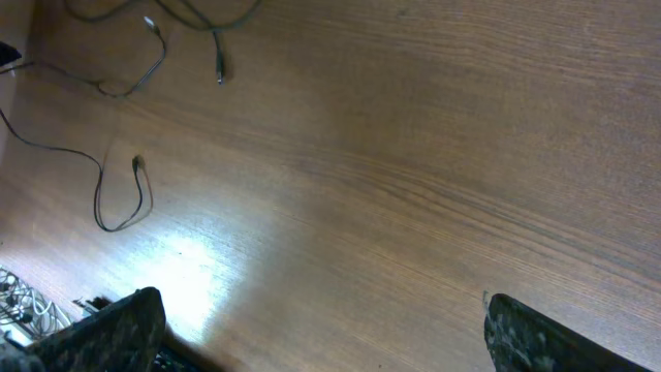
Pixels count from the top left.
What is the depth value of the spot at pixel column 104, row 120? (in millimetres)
~572 mm
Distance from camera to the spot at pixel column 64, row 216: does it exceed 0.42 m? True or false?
true
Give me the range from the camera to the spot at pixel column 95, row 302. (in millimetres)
~556 mm
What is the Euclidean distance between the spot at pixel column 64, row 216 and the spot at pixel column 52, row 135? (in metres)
~0.155 m
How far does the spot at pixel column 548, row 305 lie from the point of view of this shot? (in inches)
~13.0 in
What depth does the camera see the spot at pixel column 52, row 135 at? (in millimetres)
~623 mm
